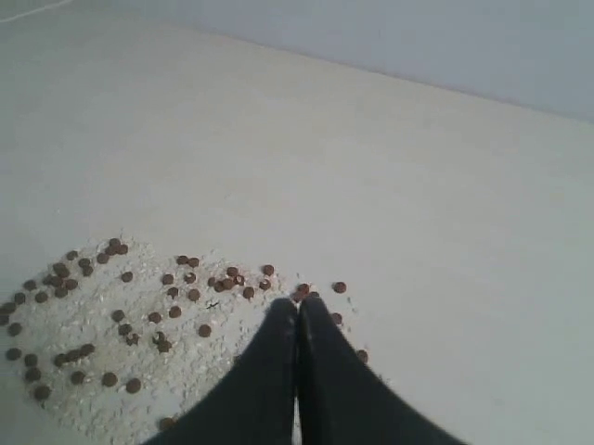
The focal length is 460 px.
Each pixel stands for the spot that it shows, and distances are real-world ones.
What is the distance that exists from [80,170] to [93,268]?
0.134 metres

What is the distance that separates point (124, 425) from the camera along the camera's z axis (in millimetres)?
248

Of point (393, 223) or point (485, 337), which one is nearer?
point (485, 337)

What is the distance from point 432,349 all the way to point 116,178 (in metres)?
0.304

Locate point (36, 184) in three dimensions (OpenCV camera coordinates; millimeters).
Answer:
(-232, -17, 415)

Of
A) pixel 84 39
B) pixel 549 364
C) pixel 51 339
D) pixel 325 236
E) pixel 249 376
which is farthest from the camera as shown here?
pixel 84 39

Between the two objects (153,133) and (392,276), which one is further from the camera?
(153,133)

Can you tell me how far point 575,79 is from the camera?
17.70 inches

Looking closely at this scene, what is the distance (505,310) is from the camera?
29.6 cm

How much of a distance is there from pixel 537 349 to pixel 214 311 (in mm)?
199

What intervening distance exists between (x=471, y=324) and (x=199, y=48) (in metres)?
0.523

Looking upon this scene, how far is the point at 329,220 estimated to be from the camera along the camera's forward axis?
366 millimetres

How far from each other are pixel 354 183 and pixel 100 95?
1.098 feet

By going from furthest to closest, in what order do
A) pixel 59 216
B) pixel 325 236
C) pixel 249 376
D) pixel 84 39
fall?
pixel 84 39, pixel 59 216, pixel 325 236, pixel 249 376

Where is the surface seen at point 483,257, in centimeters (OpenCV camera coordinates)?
(13.5, 3.8, 33.1)

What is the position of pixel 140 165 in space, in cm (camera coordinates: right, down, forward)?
(-14.6, -3.7, 43.3)

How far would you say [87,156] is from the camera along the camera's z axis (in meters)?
0.447

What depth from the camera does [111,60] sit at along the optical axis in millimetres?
620

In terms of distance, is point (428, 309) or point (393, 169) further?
point (393, 169)

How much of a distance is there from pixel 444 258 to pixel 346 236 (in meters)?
0.072

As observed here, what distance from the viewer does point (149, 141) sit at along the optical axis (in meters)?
0.464

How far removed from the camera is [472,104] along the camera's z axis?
1.648ft

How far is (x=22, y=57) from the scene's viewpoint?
0.634 m
